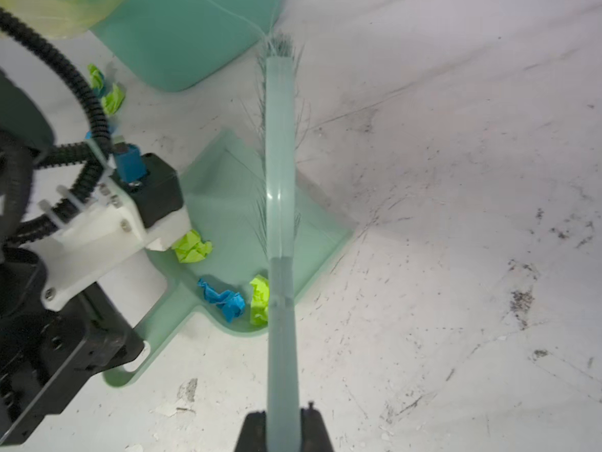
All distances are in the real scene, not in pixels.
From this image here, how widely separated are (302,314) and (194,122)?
8.68 inches

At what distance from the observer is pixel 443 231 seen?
29.8 cm

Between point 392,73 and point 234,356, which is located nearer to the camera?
point 234,356

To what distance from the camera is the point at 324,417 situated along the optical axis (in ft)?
0.911

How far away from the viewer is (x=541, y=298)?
0.901 ft

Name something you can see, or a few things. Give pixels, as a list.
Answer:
- matching green brush [280, 173]

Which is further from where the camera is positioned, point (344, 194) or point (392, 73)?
point (392, 73)

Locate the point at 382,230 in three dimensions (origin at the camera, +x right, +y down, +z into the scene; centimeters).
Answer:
(7.0, 0.4, 30.6)

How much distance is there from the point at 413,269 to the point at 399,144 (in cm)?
10.7

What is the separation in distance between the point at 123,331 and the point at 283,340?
0.128 meters

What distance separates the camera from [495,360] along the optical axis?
26.9 centimetres

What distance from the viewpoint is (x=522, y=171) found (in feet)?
0.981

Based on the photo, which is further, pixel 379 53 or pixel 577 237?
pixel 379 53

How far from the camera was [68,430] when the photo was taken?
1.011 feet

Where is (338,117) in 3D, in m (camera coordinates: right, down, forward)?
(0.035, -0.098, 0.339)

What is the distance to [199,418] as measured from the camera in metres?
0.292

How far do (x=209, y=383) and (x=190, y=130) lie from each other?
236 millimetres

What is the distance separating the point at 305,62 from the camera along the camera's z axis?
0.358 m
